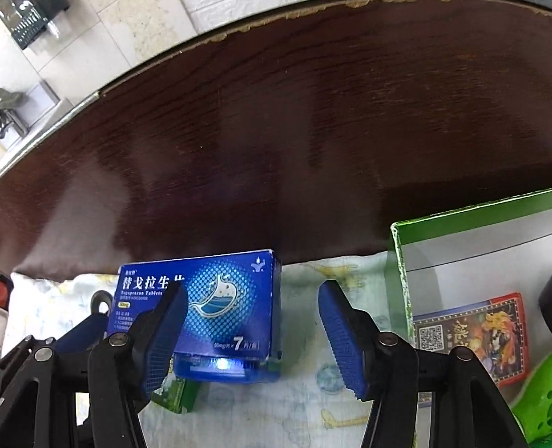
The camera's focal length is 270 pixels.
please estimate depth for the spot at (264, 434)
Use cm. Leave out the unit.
14
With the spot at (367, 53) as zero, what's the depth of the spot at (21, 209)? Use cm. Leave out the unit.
7
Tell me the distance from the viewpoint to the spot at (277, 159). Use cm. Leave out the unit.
11
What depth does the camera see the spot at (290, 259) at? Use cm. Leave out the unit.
18
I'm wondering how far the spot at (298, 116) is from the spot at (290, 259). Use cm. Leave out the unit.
11
